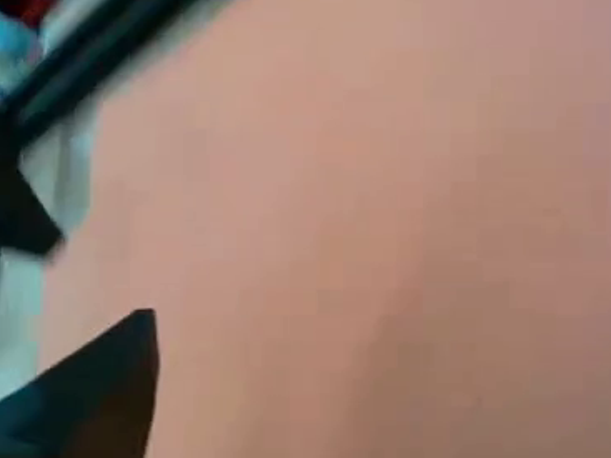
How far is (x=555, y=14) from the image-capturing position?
0.18 m

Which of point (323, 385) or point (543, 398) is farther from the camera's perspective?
point (323, 385)

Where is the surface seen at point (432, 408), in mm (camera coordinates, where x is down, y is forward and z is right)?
(30, 92, 21)

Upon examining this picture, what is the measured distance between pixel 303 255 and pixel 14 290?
0.21m

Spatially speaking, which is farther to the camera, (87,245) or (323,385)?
(87,245)

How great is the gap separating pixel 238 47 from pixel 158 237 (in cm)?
10.5

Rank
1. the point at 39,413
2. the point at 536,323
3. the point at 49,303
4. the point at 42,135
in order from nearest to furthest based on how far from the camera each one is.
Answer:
1. the point at 39,413
2. the point at 536,323
3. the point at 49,303
4. the point at 42,135

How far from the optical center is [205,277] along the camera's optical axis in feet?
0.71

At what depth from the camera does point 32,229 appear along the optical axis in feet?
0.67

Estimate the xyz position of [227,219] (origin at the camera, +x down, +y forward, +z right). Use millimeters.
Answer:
(-4, 224, -33)

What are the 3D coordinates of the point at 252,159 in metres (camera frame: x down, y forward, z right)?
(-0.030, 0.231, -0.023)

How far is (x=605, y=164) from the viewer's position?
15.1 centimetres

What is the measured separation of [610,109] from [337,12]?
4.89 inches

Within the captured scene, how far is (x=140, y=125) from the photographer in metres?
0.30

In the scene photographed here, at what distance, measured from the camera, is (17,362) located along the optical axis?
27.1 centimetres

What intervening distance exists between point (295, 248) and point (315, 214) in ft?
0.05

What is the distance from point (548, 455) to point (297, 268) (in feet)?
0.43

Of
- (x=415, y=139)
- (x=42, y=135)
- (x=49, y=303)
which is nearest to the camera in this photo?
(x=415, y=139)

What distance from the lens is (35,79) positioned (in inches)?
15.71

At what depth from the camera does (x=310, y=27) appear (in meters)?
0.25

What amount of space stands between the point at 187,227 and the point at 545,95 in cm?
14.5

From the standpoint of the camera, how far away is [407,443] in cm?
14.6

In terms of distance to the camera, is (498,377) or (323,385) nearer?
(498,377)
